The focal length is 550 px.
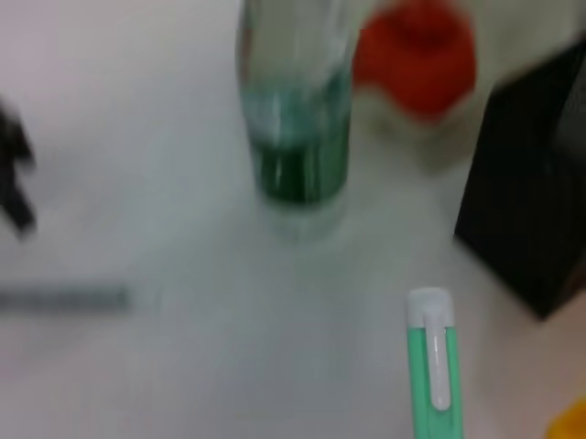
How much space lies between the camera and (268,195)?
325mm

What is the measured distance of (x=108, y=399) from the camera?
0.953 feet

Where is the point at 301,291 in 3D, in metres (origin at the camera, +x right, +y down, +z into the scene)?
(0.001, 0.041, 0.319)

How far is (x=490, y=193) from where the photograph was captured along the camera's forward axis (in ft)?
0.981

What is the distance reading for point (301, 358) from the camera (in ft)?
0.973

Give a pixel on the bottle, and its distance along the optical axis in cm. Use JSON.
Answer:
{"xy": [298, 119], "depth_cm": 28.0}

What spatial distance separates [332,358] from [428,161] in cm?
15.0

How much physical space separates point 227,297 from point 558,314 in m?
0.182

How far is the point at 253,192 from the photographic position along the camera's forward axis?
0.363 m

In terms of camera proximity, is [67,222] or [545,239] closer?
[545,239]

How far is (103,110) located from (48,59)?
0.081 metres

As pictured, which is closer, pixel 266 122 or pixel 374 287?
pixel 266 122

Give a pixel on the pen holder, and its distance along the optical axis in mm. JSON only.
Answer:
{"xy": [536, 201], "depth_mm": 271}

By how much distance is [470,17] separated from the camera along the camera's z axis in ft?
1.181

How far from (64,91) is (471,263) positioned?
0.322 meters

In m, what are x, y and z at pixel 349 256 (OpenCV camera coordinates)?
(0.030, 0.021, 0.330)

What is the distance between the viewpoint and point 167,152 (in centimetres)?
38.6

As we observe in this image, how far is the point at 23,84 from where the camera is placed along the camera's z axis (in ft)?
1.422
